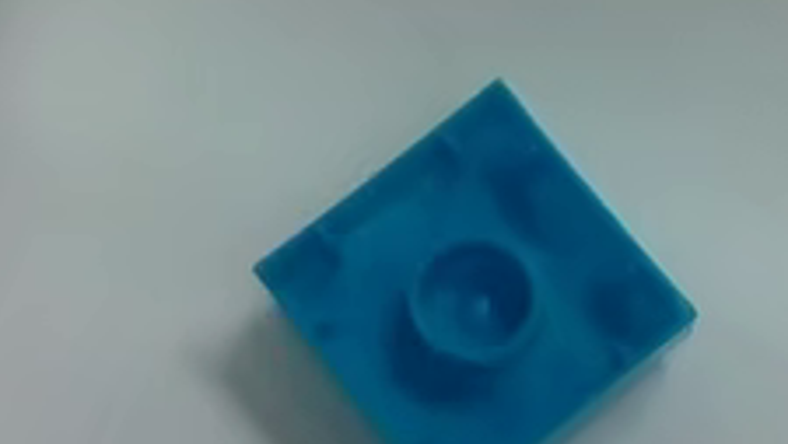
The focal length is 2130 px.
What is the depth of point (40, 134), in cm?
22.7
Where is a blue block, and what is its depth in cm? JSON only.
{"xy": [471, 295], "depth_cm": 21.4}
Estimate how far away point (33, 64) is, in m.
0.229
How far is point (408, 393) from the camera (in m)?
0.210
